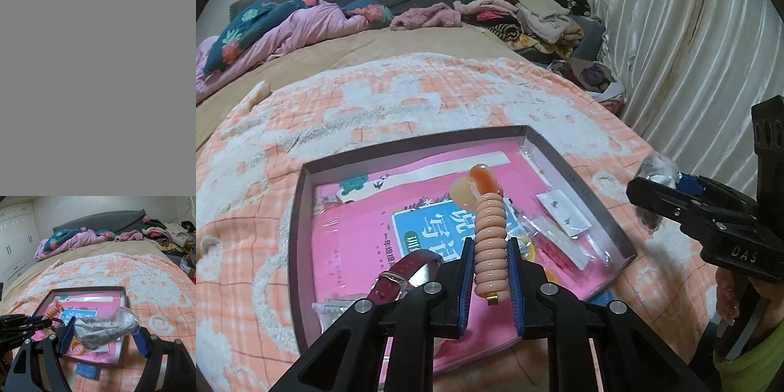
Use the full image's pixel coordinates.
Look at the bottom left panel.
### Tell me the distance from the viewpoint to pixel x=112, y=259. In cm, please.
It's roughly 59.5 cm from the lens.

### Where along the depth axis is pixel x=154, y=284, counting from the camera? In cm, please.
31.5 cm.

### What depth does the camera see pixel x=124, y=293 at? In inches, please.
Looks like 10.5 in.

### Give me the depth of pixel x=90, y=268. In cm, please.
54.2 cm.

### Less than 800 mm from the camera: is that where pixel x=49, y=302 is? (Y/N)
Y

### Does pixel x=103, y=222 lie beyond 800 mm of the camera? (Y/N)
Y

